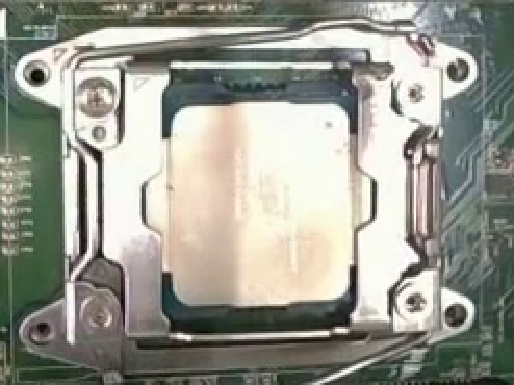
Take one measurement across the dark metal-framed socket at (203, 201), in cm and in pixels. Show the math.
Physical size ≈ 8.4 cm
Edges: (63, 204), (440, 198)
Size in the image = √((440 - 63)² + (204 - 198)²) = 377 px
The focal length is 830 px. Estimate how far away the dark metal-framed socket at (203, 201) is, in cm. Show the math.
Distance from the camera = focal length × physical size / size in the image = 830 × 8.4 / 377 = 18.5 cm
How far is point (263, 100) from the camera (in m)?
0.177
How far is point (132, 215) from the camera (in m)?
0.176
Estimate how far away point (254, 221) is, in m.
0.177
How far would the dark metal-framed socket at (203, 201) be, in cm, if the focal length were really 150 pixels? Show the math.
Distance from the camera = focal length × physical size / size in the image = 150 × 8.4 / 377 = 3.3 cm
